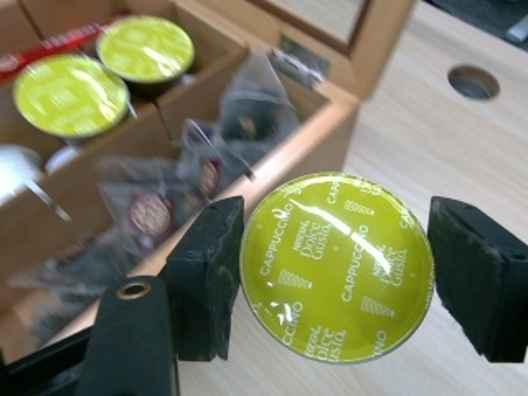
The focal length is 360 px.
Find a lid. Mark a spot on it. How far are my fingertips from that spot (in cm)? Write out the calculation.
Where the fingertips would meet: pixel (333, 218), depth ≈ 11.2 cm
Lid: pixel (337, 264), depth ≈ 8.2 cm
Ahead = object depth − fingertip depth = 8.2 − 11.2 = -3.0 cm
Right of the fingertips ≈ -0.1 cm
Down from the fingertips ≈ 0.9 cm
Total distance = √(ahead² + right² + down²) = √((-3.0)² + (-0.1)² + 0.9²) = 3.1 cm
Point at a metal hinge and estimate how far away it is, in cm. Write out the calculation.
Position in the image: (294, 60)
Edges: (292, 76), (307, 49)
Size in pixels = √((307 − 292)² + (76 − 49)²) = 31 px
Actual size ≈ 1.9 cm
Depth = focal length × actual size ÷ size in pixels = 360 × 1.9 ÷ 31 = 22.1 cm
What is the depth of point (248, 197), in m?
0.165
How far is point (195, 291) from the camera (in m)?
0.067
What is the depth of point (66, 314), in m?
0.175
